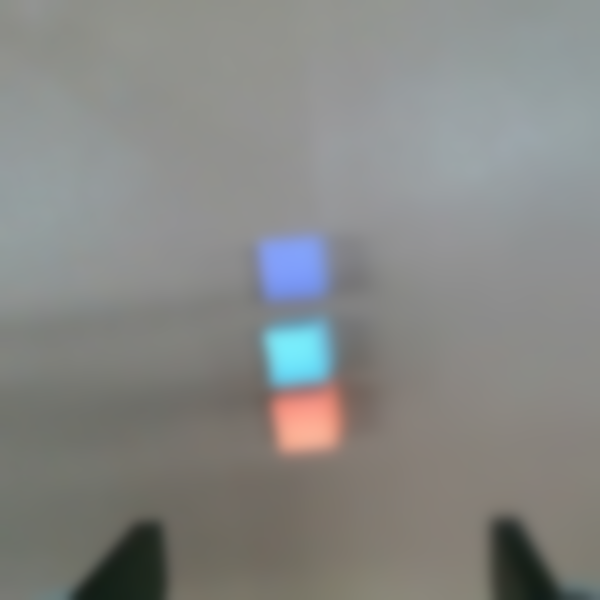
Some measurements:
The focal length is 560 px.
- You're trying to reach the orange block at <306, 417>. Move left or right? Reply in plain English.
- Left for the orange block at <306, 417>.
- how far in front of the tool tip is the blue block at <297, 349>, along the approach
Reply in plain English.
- Around 0.410 meters to go.
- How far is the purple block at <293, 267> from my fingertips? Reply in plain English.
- That's about 0.410 meters.
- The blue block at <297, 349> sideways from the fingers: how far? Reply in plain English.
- Should be 0.055 meters to the left.
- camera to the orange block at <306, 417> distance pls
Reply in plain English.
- It's roughly 0.588 meters from the lens.
